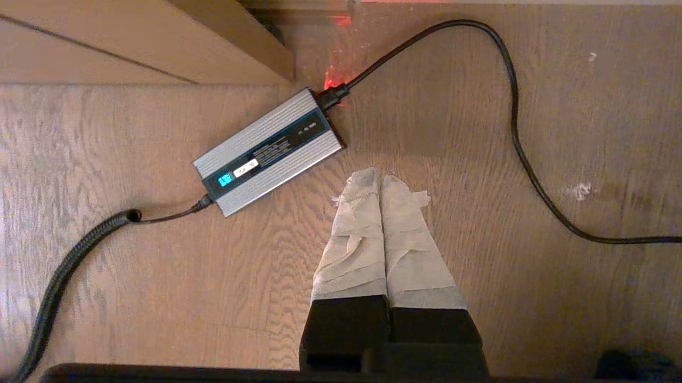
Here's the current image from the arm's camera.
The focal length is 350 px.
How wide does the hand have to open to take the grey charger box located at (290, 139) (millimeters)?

102 mm

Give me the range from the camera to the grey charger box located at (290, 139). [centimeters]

52 cm

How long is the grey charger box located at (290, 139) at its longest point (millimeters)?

218 mm

